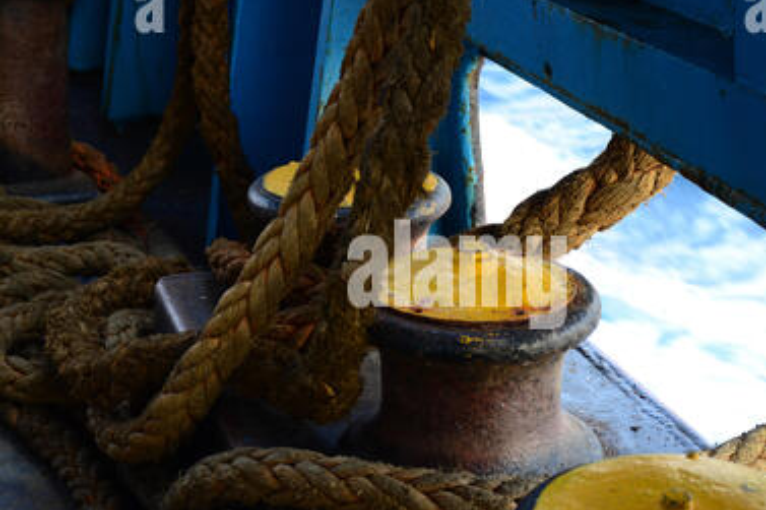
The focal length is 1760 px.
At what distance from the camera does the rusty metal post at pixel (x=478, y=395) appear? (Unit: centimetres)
About 234 cm
